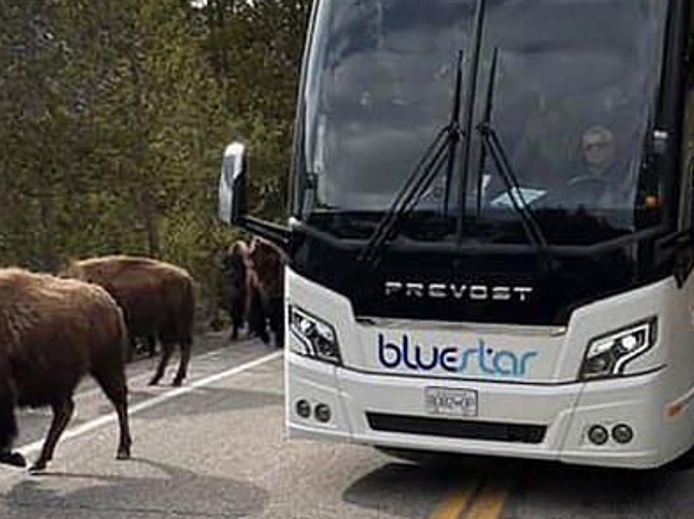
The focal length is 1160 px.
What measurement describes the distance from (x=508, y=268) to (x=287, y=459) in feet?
8.36

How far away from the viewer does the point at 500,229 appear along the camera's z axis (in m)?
6.88

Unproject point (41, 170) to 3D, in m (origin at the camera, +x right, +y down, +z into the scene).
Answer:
(-5.47, -1.58, 20.62)

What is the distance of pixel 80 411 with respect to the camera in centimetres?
1065

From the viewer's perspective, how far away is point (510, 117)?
7000mm

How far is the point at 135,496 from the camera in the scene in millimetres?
7372

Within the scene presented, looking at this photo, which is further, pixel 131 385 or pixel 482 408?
pixel 131 385

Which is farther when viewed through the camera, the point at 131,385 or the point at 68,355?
the point at 131,385

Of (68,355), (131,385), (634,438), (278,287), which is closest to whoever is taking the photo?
(634,438)

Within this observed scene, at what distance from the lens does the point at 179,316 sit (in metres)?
13.5

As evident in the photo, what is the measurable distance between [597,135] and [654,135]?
1.04 feet

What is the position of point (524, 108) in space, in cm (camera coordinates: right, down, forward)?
(106, -90, 699)

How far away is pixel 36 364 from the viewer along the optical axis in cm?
816

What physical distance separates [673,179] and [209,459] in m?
3.82

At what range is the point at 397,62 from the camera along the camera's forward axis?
728 centimetres

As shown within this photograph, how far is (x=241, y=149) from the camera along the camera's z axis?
751 cm

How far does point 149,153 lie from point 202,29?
963 cm

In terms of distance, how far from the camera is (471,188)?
6990 millimetres

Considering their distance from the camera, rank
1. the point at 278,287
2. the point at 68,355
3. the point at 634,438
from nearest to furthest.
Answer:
the point at 634,438, the point at 68,355, the point at 278,287

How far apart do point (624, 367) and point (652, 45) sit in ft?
6.22

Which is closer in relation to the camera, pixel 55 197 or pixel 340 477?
pixel 340 477

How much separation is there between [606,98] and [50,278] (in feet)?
14.3

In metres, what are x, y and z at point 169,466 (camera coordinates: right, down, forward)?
(-1.27, 1.47, 8.25)
